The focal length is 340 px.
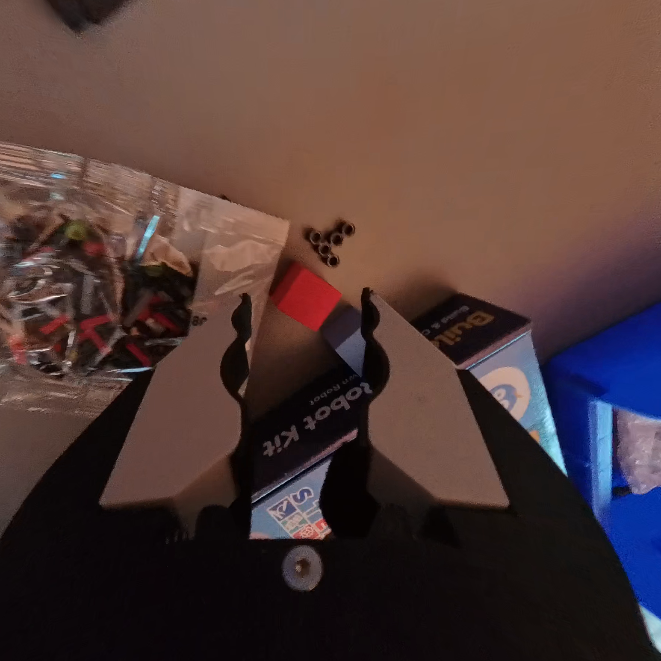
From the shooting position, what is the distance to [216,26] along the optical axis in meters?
0.140

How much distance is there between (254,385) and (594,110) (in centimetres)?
25.1

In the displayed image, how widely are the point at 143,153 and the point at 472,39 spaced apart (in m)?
0.167

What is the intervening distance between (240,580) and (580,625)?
0.155ft

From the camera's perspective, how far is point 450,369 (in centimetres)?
9.6

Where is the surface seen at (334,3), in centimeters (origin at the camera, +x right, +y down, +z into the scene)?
(0.1, -14.3, 15.0)

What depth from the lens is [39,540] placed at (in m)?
0.052

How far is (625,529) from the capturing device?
32.6 cm

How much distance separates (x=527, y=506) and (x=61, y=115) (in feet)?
0.664

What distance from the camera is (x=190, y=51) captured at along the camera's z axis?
14.0cm

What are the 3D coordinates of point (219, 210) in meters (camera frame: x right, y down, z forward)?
(-0.054, -0.057, 0.160)

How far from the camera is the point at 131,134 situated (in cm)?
14.4

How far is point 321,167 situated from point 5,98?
5.23 inches

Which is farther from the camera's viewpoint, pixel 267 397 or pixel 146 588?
pixel 267 397

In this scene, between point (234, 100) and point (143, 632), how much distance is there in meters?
0.180

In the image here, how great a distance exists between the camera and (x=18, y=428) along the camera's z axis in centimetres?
17.2

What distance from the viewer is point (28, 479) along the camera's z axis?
7.24 inches

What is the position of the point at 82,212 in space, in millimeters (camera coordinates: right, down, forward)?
(-106, -50, 138)

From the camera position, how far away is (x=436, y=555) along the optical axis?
5.2 centimetres
